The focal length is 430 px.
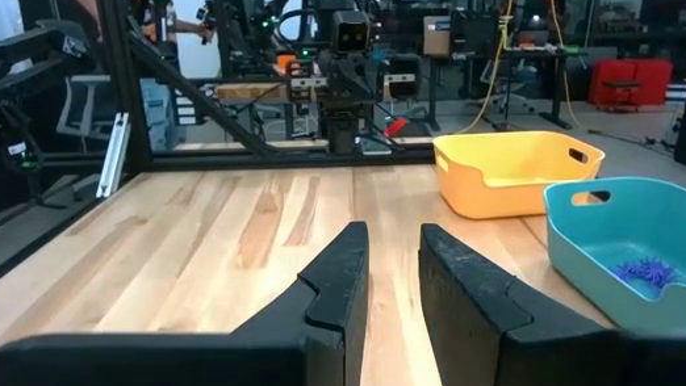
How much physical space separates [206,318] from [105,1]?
1.822 ft

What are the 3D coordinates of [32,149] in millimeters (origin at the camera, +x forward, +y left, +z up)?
(790, 564, 81)

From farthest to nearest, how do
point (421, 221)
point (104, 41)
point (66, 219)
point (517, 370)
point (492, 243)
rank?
point (104, 41), point (66, 219), point (421, 221), point (492, 243), point (517, 370)

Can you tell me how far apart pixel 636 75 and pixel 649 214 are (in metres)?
5.247

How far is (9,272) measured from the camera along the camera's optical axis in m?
0.462

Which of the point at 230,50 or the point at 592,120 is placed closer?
the point at 230,50

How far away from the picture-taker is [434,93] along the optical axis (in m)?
4.396

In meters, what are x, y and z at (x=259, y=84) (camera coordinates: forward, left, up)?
(1.779, 0.346, 0.455)

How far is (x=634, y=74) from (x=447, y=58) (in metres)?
2.498

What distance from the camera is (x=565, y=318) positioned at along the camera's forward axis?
0.202ft

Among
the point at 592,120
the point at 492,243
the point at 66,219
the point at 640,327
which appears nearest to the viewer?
the point at 640,327

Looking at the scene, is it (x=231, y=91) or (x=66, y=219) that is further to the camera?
(x=231, y=91)

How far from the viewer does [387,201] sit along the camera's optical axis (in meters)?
0.611

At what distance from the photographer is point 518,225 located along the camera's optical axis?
524mm

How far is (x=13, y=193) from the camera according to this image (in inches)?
108.87

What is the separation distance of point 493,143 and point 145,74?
58.5cm

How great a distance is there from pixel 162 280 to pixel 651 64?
565.1cm

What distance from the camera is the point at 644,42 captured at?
15.111 ft

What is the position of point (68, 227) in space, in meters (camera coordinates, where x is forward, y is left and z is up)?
(0.561, 0.351, -0.044)

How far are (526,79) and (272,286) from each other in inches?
198.48

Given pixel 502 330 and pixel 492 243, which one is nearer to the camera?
pixel 502 330

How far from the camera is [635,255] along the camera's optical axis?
43.7 cm

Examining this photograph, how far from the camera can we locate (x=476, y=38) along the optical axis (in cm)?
364.0
